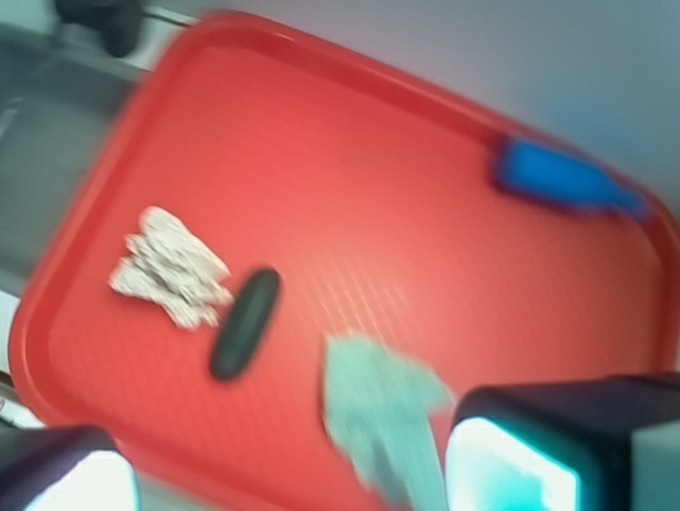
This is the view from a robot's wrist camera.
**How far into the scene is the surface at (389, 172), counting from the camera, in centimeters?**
31.2 centimeters.

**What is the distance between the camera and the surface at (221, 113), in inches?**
Maybe 11.8 inches.

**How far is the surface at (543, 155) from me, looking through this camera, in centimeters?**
Maybe 31.9 centimeters.

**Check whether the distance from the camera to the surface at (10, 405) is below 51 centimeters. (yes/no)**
Yes

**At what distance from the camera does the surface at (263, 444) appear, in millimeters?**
I'd say 242 millimeters.

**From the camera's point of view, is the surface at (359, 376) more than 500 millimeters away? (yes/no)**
No

